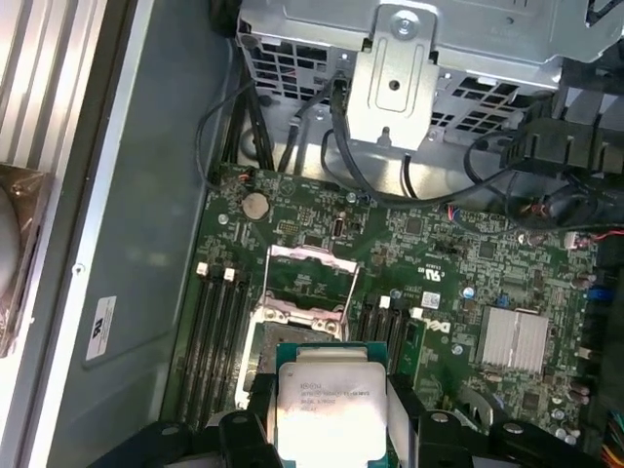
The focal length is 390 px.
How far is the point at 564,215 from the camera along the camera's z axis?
29.6 cm

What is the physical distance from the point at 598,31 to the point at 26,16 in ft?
1.422

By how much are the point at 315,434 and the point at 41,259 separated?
295mm

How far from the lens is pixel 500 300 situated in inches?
11.37

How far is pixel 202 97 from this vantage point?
0.257 metres

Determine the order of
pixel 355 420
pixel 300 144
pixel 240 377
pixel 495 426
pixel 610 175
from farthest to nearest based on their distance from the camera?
pixel 300 144, pixel 240 377, pixel 610 175, pixel 355 420, pixel 495 426

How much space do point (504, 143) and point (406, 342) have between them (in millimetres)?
180

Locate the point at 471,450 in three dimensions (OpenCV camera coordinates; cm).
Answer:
(4.2, 5.5, 9.9)

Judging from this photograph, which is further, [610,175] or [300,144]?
[300,144]

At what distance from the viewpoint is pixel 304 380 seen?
0.500 ft

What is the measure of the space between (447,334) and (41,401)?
253 millimetres

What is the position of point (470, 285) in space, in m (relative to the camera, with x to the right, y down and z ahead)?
(0.122, 0.036, 0.293)

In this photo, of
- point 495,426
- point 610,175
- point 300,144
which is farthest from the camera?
point 300,144

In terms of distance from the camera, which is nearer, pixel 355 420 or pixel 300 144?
pixel 355 420

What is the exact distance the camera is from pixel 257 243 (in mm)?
299

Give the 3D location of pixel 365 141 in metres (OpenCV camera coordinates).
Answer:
(0.032, -0.055, 0.221)

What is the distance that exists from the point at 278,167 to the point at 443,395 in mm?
217

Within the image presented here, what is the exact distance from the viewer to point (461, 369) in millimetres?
290

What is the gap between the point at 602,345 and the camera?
0.281 meters

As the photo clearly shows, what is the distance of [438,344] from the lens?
0.956ft

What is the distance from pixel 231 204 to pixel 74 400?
168 millimetres

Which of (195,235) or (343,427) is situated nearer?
(343,427)

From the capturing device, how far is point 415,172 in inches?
12.35
